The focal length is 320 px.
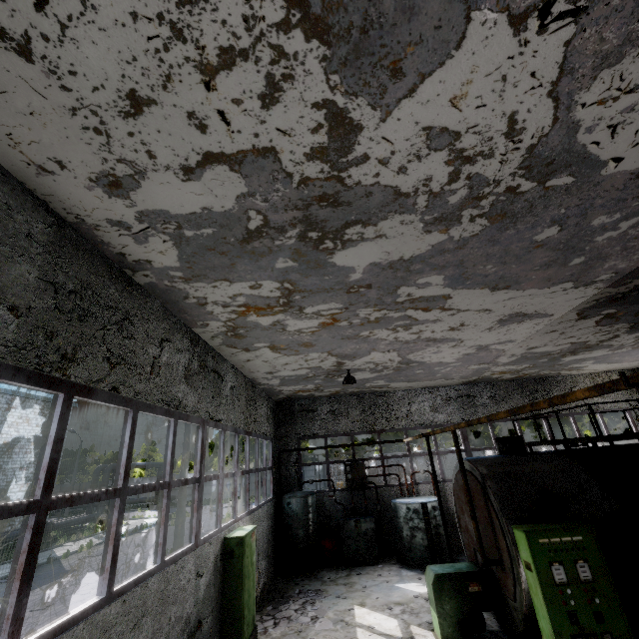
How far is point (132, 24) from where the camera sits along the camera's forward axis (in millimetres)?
2221

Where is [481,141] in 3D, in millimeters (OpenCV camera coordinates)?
(1676, -1841, 3301)

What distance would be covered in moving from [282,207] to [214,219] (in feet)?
2.88

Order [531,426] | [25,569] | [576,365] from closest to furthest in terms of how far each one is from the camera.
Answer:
[25,569], [576,365], [531,426]

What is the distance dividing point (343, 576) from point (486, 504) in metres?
7.34

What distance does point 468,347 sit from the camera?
10.2 metres

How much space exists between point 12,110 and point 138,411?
3.93 metres

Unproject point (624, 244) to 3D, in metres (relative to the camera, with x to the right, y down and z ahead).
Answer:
(5.08, -1.26, 5.32)

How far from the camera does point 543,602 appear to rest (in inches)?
226

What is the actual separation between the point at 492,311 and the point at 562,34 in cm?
588

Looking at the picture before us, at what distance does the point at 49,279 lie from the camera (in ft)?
11.6

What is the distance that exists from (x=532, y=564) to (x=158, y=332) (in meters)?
8.12

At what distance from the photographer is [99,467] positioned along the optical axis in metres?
31.0

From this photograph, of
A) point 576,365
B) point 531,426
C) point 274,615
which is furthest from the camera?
point 531,426

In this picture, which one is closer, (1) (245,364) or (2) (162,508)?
(2) (162,508)

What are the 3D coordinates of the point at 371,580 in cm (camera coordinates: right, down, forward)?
(184, 915, 1120)

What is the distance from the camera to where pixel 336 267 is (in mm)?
5262

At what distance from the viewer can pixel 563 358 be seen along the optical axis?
12758 millimetres

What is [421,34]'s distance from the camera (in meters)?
2.41

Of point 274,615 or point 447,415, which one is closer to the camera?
point 274,615

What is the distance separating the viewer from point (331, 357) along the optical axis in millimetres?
10031

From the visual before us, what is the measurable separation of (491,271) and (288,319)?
161 inches

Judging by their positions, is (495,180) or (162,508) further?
(162,508)
